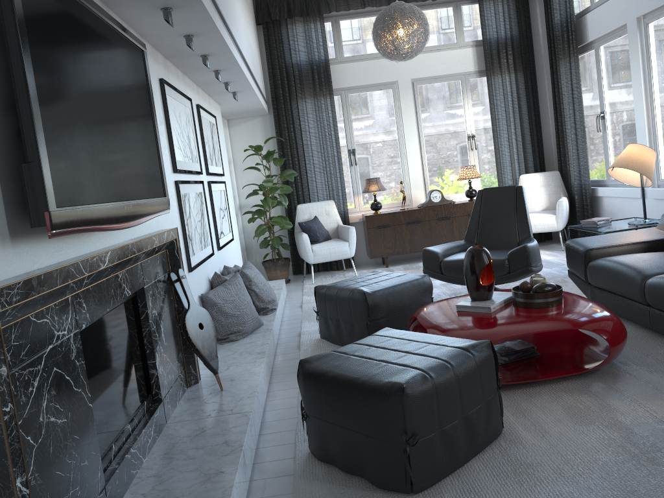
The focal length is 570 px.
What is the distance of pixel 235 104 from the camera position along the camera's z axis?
18.1 feet

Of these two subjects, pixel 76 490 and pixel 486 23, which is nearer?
pixel 76 490

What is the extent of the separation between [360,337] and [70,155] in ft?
7.44

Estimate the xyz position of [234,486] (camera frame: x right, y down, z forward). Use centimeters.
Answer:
(-30, 81, 178)

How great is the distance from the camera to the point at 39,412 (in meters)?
1.37

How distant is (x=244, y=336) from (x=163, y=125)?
4.46 feet

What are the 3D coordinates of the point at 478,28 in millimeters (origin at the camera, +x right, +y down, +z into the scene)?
(1704, -2305, 6697)

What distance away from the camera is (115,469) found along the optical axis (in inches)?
70.1

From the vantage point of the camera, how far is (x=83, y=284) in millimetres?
1667

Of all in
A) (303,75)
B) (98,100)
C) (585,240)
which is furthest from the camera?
(303,75)

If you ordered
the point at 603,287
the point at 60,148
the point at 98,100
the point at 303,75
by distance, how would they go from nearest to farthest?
1. the point at 60,148
2. the point at 98,100
3. the point at 603,287
4. the point at 303,75

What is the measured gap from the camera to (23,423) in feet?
4.22

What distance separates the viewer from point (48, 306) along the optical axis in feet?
4.82

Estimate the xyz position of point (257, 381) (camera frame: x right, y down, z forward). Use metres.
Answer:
(-0.35, 0.74, 2.72)

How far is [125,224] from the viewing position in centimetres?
191

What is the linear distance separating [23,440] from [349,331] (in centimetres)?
238

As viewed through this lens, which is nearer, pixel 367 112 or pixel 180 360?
pixel 180 360

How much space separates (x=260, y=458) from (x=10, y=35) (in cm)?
171

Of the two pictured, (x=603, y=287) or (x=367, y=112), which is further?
(x=367, y=112)

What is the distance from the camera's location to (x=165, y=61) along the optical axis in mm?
3365

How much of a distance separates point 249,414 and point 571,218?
523cm

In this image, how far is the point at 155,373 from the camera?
232cm

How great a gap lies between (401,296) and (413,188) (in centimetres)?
343
